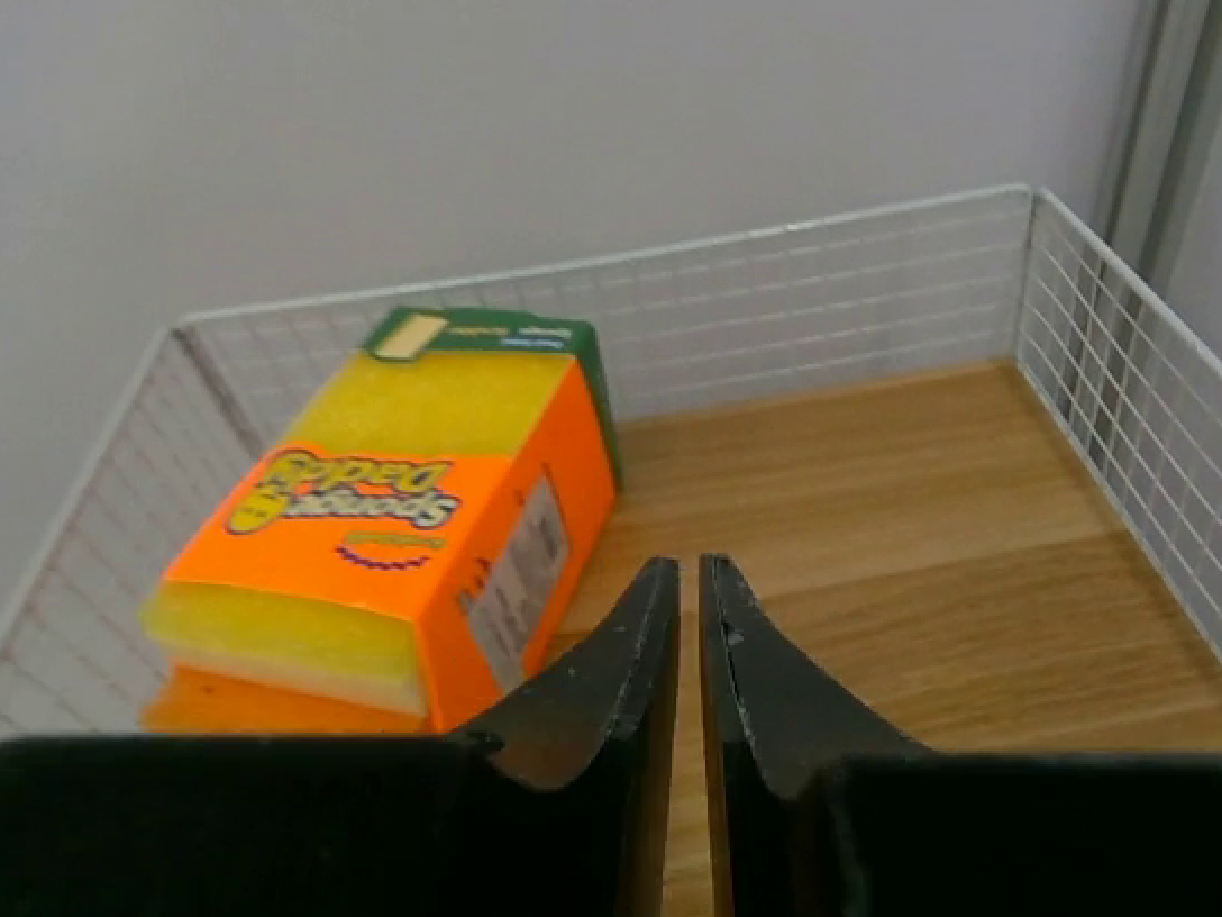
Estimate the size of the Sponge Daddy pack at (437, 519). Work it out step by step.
Physical size ≈ 12.6 cm
Opposite edges: (289, 688), (594, 340)
Apparent size = √((594 − 289)² + (688 − 340)²) = 463 px
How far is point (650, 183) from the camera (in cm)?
38.5
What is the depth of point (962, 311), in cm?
42.4
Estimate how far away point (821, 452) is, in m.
0.315
